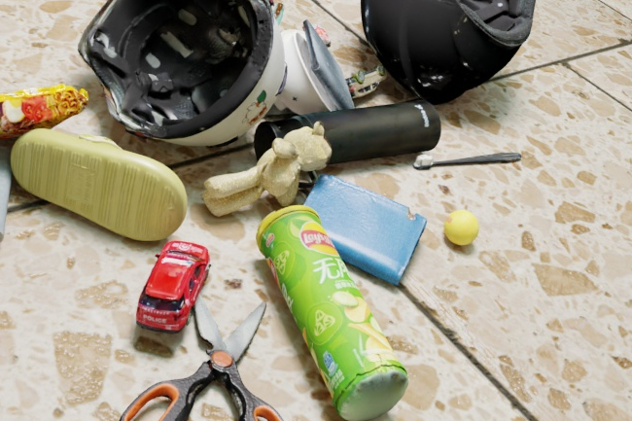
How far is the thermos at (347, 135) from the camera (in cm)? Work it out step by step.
Opposite edges: (253, 148), (441, 123)
True size across the line of sight ≈ 23.6 cm
Size in the image = sqrt((441 - 253)^2 + (148 - 123)^2) = 190 px
Focal length ≈ 890 px
Depth = focal length * true size / size in the image = 890 * 23.6 / 190 = 110.5 cm
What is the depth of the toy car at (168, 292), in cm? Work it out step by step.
Opposite edges: (192, 242), (154, 331)
True size across the line of sight ≈ 9.0 cm
Size in the image = sqrt((192 - 154)^2 + (331 - 242)^2) = 97 px
Depth = focal length * true size / size in the image = 890 * 9.0 / 97 = 82.6 cm
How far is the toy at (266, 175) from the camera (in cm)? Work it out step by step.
Opposite edges: (210, 213), (328, 142)
True size across the line of sight ≈ 15.2 cm
Size in the image = sqrt((328 - 210)^2 + (213 - 142)^2) = 138 px
Depth = focal length * true size / size in the image = 890 * 15.2 / 138 = 98.0 cm
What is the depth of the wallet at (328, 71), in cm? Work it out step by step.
Opposite edges: (307, 20), (340, 110)
True size across the line of sight ≈ 12.7 cm
Size in the image = sqrt((340 - 307)^2 + (110 - 20)^2) = 96 px
Depth = focal length * true size / size in the image = 890 * 12.7 / 96 = 117.7 cm
